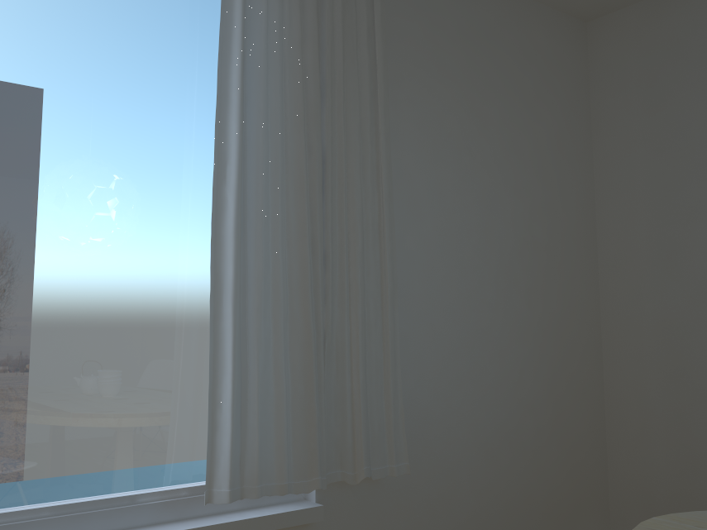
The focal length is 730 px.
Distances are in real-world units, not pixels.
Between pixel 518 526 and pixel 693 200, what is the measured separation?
5.30ft

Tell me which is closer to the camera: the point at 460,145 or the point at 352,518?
the point at 352,518

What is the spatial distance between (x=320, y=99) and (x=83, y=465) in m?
1.40

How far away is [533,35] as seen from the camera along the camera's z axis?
11.4 feet

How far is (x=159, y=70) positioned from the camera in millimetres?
2376

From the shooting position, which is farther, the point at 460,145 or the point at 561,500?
the point at 561,500

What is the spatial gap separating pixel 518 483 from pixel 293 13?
83.3 inches

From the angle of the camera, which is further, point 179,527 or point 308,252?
point 308,252

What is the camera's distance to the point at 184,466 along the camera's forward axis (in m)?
2.34

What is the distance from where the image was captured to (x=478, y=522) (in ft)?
9.83

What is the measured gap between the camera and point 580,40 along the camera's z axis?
3.71 meters

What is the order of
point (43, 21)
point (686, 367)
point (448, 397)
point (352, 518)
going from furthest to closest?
1. point (686, 367)
2. point (448, 397)
3. point (352, 518)
4. point (43, 21)

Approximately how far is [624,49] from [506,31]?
0.67 metres

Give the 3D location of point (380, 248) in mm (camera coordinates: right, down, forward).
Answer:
(101, -62, 2710)

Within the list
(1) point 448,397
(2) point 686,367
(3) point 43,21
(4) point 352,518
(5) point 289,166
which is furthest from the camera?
(2) point 686,367

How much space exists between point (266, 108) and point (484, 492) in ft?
5.81

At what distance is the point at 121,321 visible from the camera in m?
2.24

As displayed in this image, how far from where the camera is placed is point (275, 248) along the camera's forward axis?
2.38m

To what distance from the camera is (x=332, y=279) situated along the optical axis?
99.2 inches

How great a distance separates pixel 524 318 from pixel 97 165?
6.37ft

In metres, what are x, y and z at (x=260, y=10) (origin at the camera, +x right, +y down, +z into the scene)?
(-0.32, -0.86, 2.45)

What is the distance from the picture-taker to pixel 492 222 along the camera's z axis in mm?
3188

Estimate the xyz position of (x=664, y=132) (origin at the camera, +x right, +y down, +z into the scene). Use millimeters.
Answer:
(1440, -614, 3401)
